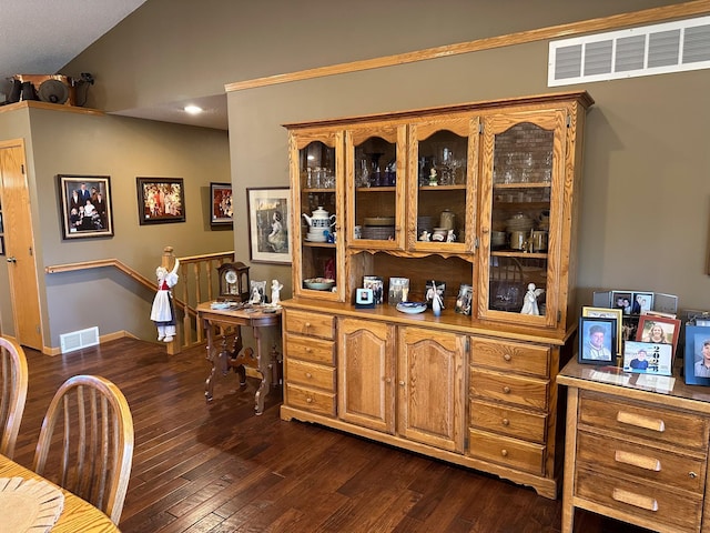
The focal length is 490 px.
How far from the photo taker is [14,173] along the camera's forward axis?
5.07m

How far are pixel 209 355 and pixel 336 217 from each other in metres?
1.61

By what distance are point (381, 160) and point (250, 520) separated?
2.12 meters

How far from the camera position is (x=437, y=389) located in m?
2.81

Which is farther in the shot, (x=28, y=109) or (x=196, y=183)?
(x=196, y=183)

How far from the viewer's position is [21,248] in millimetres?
5180

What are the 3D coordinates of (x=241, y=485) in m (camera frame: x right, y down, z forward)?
(-0.62, 1.20, 2.69)

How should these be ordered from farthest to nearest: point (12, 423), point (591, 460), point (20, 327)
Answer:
point (20, 327) > point (591, 460) > point (12, 423)

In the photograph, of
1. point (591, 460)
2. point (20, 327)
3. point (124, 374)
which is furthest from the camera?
point (20, 327)

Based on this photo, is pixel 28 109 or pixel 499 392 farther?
pixel 28 109

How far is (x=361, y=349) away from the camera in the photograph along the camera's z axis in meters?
3.07

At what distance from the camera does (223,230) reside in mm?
6770

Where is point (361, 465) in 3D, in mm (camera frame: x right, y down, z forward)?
(36, 1170, 2875)

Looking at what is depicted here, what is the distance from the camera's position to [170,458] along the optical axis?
299cm

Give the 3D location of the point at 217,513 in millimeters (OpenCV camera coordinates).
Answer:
(-686, 1236, 2449)

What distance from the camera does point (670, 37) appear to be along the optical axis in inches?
97.3

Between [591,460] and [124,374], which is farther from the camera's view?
[124,374]

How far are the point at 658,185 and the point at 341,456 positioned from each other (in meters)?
2.34

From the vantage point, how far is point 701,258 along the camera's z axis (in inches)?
98.4

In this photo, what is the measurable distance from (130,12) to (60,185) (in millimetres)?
1888

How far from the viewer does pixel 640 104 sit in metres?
2.57

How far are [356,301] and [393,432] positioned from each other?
2.76ft

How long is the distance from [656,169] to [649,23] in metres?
0.74
